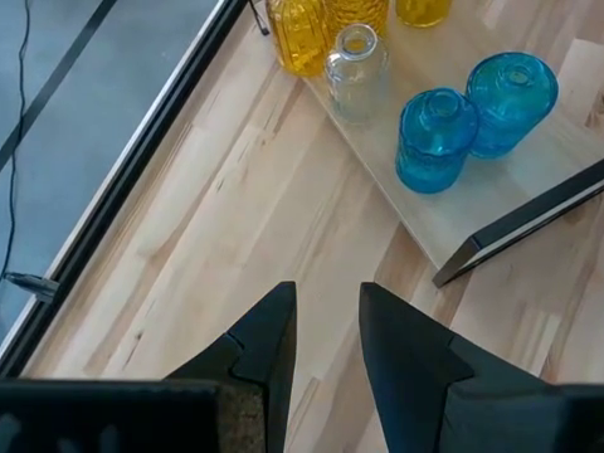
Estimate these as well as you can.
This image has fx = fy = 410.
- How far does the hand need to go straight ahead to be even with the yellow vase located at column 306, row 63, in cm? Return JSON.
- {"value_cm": 38.8}
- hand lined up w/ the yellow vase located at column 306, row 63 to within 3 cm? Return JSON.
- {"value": false}
